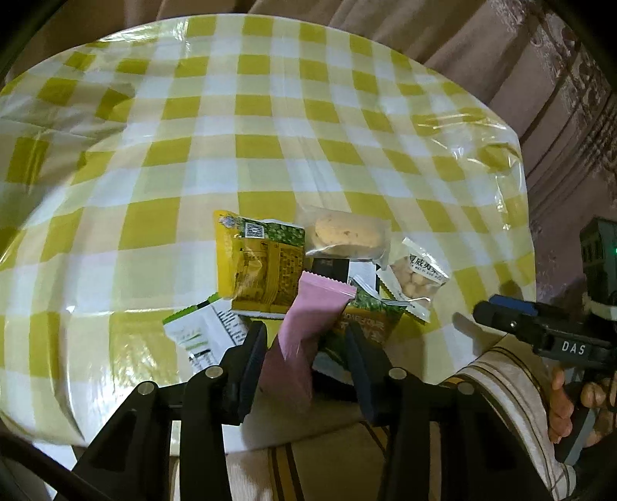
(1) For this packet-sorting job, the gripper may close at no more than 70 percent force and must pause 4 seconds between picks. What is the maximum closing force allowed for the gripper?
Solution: The gripper may close at no more than 70 percent force.
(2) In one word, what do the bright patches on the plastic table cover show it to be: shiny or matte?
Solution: Shiny
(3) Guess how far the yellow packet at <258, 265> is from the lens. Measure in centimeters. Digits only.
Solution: 15.1
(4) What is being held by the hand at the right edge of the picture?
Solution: It is a black mechanical device that looks like a hand-held gripper.
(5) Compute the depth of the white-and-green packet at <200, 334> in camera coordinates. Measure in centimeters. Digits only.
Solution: 12.9
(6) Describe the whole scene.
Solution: A pile of small wrapped packets sits on a table with a checked plastic cover, with a pink packet near the jaws of a black gripper. A hand holds another black device at the right, and brown curtains hang behind the table. Striped upholstery is visible at the bottom.
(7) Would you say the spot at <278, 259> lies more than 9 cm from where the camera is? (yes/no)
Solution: yes
